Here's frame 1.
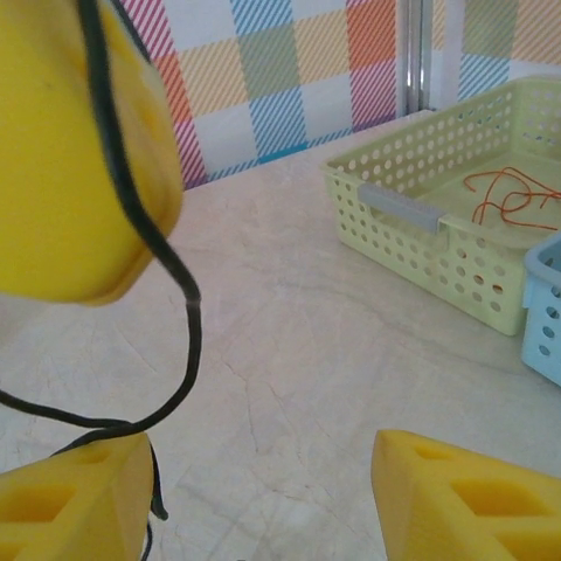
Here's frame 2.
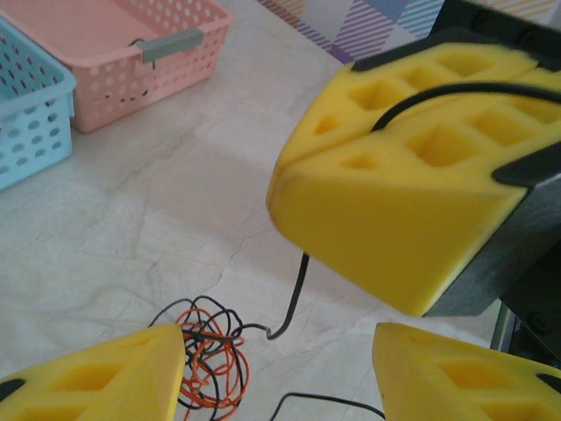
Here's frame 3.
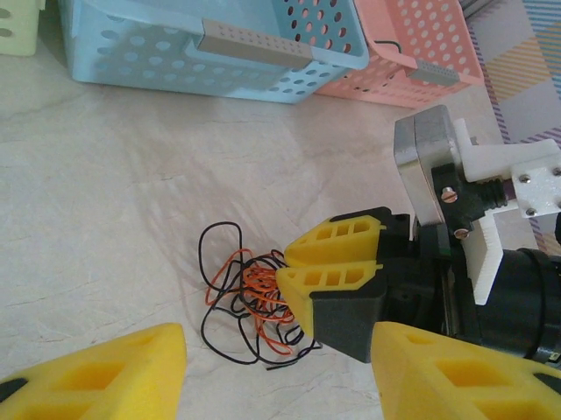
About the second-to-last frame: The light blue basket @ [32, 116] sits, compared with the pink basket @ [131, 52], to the left in the photo.
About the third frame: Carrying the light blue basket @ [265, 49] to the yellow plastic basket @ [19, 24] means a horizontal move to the left in the frame.
